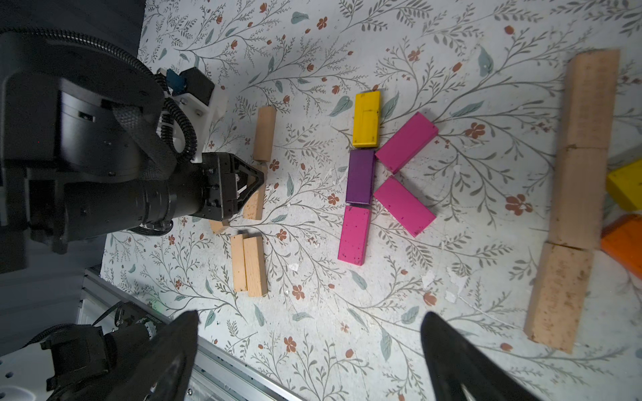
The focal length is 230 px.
**moving the purple bar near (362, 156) right: does that increase its distance from the gripper?**
Yes.

**Answer left or right: which side of the slanted magenta block near (404, 206) is the hand on in the photo?**
left

**In the wrist camera's frame, what's the left/right, up/down and forward/back translation from the yellow block near (366, 102) to the slanted magenta block near (404, 206)? In cm, please.**
right by 3.3, then down by 11.4, then back by 3.0

**Would the fingertips stop short of being level with the purple bar if the gripper moved 39 cm the way it points?**
No.

